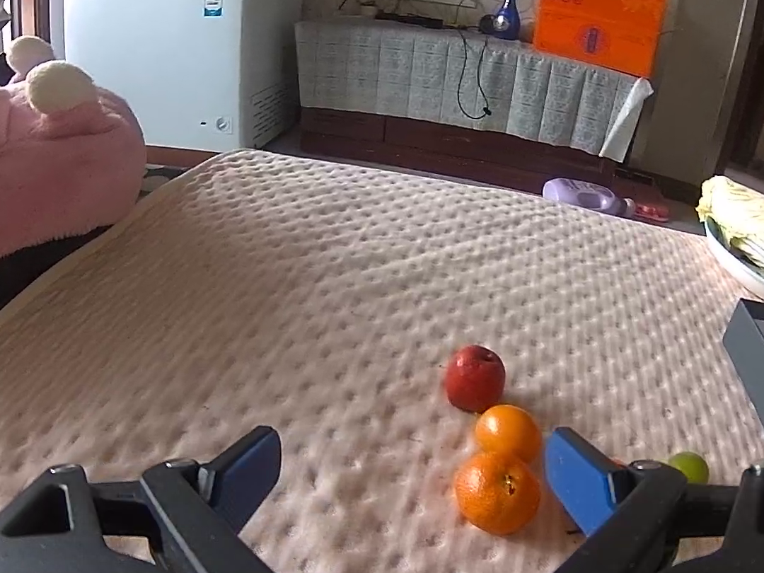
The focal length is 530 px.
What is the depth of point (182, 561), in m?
0.07
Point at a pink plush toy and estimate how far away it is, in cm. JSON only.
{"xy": [40, 158], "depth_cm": 31.3}
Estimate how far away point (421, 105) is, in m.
1.72
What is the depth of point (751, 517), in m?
0.07
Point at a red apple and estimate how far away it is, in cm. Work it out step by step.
Pixel: (477, 375)
Edge pixels: (467, 410), (483, 347)
Size in pixels = sqrt((483 - 467)^2 + (410 - 347)^2) = 65 px
Physical size: about 3.6 cm
Depth = focal length * physical size / size in pixels = 530 * 3.6 / 65 = 29.4 cm
